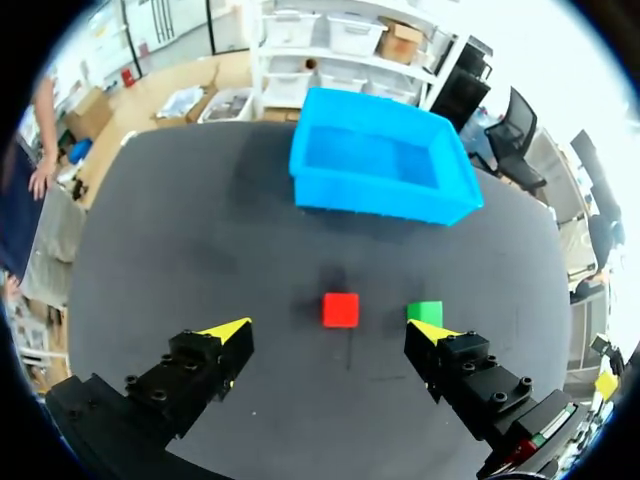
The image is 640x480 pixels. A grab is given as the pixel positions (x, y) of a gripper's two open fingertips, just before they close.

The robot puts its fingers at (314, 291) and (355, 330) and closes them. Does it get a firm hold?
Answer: Yes

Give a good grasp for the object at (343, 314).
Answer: [[310, 310], [362, 311]]

